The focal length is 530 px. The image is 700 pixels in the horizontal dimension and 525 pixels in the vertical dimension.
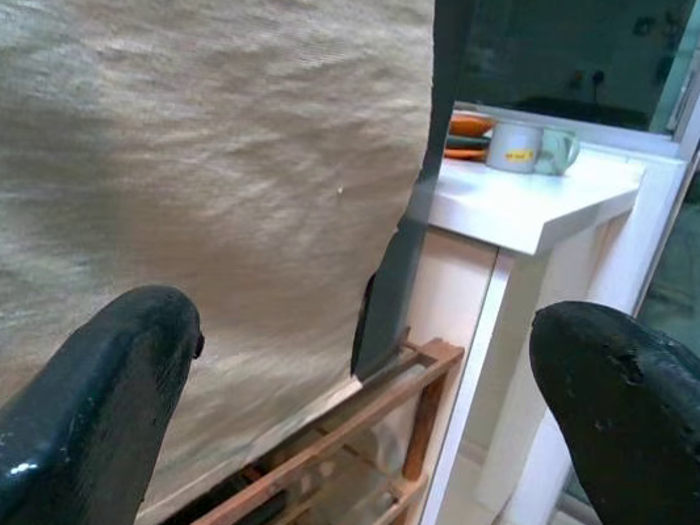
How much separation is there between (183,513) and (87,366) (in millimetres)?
303

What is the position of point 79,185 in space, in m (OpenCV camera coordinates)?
(-0.102, -0.029, 0.195)

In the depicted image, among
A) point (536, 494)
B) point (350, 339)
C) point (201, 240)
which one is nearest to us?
point (201, 240)

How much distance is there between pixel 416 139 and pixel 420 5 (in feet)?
0.27

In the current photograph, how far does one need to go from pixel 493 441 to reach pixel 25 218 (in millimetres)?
766

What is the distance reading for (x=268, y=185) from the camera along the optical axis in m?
0.27

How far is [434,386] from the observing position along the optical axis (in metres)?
0.62

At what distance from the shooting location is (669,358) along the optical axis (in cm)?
7.3

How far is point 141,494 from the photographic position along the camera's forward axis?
0.08m

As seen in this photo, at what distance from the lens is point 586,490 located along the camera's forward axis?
0.09m

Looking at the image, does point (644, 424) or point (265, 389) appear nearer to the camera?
point (644, 424)

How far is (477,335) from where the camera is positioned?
2.014ft

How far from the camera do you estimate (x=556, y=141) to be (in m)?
0.93

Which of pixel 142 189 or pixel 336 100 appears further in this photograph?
pixel 336 100

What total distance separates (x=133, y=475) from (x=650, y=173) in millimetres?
1054

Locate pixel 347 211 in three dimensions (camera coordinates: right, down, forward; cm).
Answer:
(-0.2, -3.2, 33.6)

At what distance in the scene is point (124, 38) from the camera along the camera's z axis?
0.624 ft

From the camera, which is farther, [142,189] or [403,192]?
[403,192]

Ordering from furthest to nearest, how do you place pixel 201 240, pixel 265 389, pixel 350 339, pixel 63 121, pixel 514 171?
pixel 514 171 → pixel 350 339 → pixel 265 389 → pixel 201 240 → pixel 63 121

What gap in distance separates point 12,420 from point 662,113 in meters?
1.12

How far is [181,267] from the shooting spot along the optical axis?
0.25m

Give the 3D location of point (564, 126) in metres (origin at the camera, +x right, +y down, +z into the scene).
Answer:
(0.400, -0.255, 1.021)

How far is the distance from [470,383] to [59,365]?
1.985 feet
